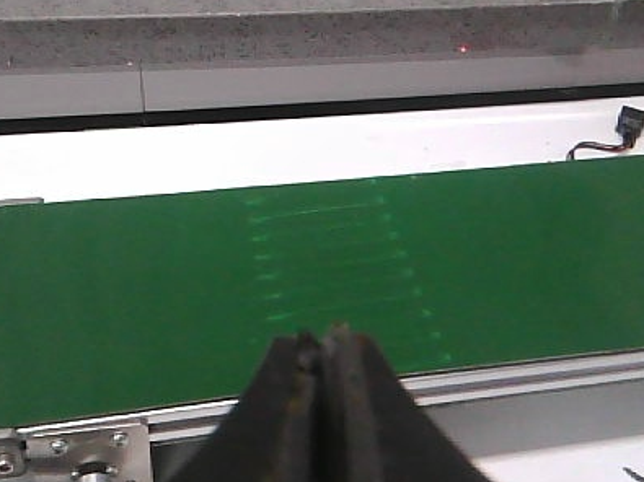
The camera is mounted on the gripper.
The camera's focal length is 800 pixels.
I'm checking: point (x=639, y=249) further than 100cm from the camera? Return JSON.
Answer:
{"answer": false}
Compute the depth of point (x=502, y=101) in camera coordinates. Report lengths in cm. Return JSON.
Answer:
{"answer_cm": 68.8}
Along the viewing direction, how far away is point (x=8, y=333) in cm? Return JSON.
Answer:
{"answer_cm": 37.5}
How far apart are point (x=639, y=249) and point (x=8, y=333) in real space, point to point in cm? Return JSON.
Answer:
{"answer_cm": 32.7}
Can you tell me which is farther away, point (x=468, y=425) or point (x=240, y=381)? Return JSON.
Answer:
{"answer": "point (x=468, y=425)"}
